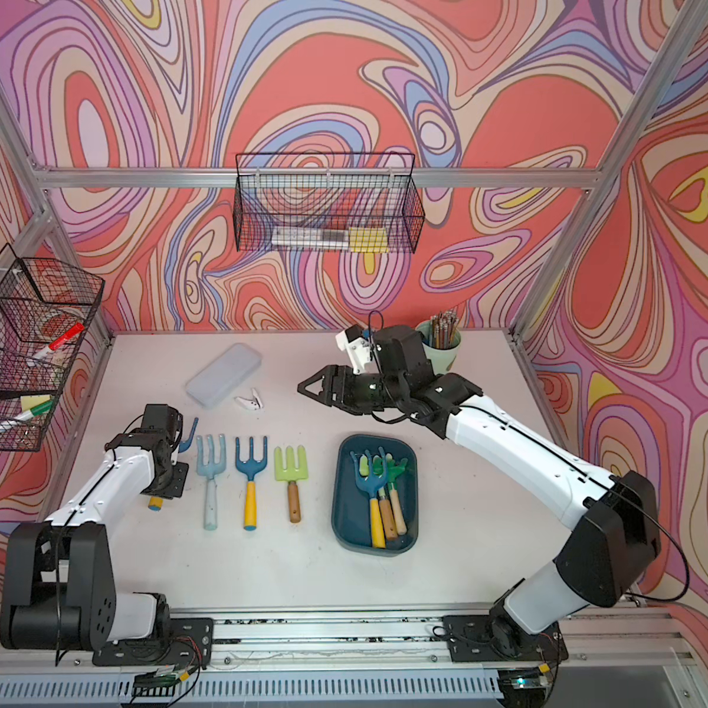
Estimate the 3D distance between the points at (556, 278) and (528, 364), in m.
0.249
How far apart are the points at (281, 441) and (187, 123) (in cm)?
69.4
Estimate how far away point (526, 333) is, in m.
1.248
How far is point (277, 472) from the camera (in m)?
0.957
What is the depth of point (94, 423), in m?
1.056
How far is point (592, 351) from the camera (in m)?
0.965
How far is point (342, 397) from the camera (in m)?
0.676
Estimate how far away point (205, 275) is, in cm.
113.1
